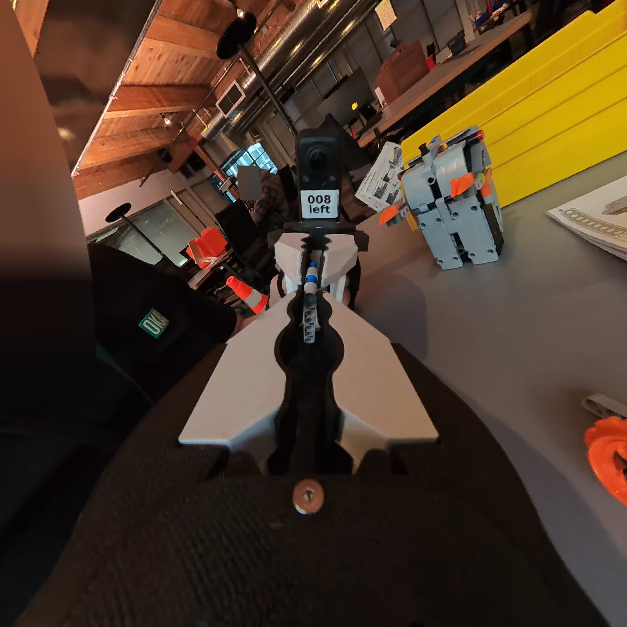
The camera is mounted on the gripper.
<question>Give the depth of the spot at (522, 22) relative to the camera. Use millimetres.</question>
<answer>1017 millimetres</answer>
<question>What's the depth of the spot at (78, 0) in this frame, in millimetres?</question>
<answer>2131 millimetres</answer>
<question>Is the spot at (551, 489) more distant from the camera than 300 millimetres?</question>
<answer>nope</answer>
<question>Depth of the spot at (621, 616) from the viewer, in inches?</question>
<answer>3.7 inches</answer>
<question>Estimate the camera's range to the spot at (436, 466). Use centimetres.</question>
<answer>5.9 centimetres</answer>
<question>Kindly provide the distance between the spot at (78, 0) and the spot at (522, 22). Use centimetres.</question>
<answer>325.4 centimetres</answer>
